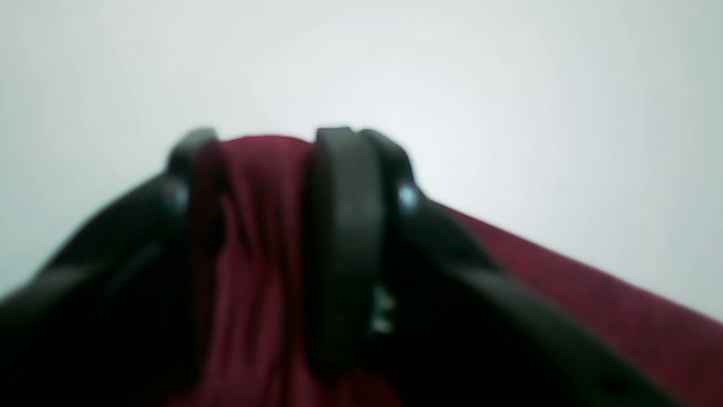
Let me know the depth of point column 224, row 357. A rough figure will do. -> about 11 cm
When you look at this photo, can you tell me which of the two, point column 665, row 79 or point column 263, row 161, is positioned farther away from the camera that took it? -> point column 665, row 79
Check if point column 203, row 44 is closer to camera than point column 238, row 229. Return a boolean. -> false
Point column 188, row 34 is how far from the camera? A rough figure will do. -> about 14 cm
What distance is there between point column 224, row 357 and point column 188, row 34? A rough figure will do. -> about 8 cm
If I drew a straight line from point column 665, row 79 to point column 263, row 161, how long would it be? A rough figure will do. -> about 10 cm
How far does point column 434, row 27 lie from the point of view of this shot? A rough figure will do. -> about 14 cm
